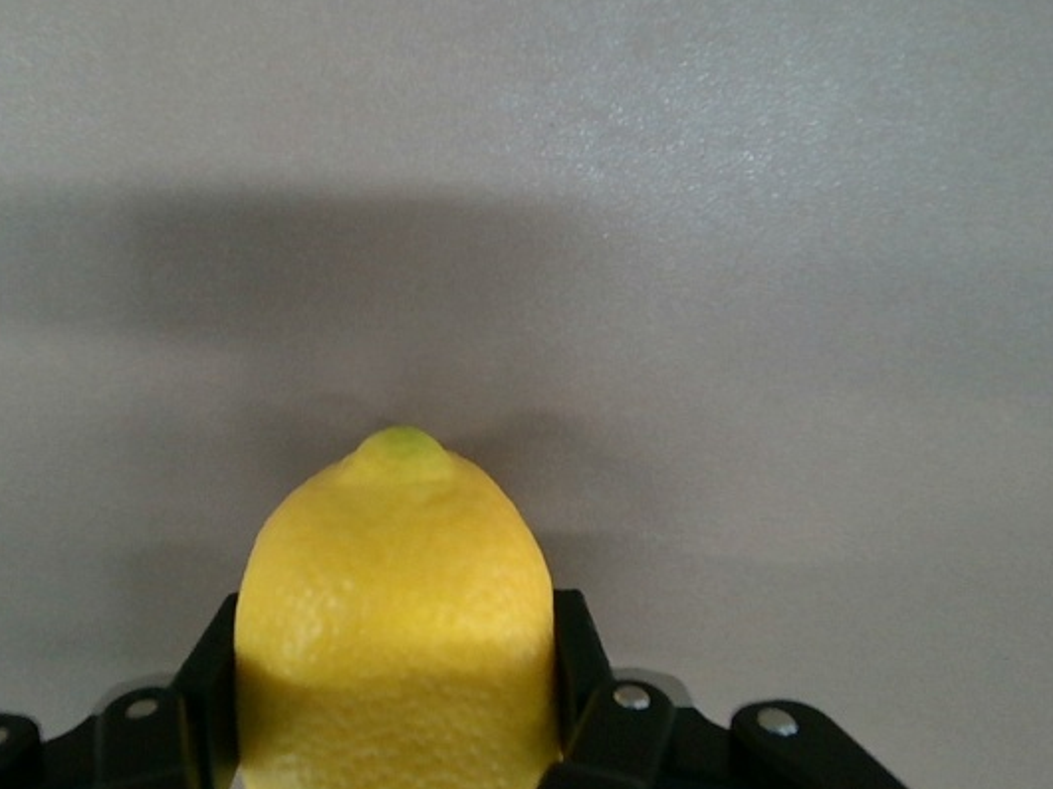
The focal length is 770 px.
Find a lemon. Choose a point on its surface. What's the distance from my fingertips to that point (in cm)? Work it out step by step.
Where the fingertips would meet: at (404, 625), depth: about 16.4 cm
Lemon: at (395, 649), depth: about 12.5 cm
Ahead = object depth - fingertip depth = 12.5 - 16.4 = -3.9 cm
Right of the fingertips: about 0.1 cm
Down from the fingertips: about -1.0 cm
Total distance = sqrt(ahead^2 + right^2 + down^2) = sqrt((-3.9)^2 + 0.1^2 + (-1.0)^2) = 4.0 cm
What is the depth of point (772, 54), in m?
0.151
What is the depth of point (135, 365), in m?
0.169
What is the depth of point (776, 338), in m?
0.162
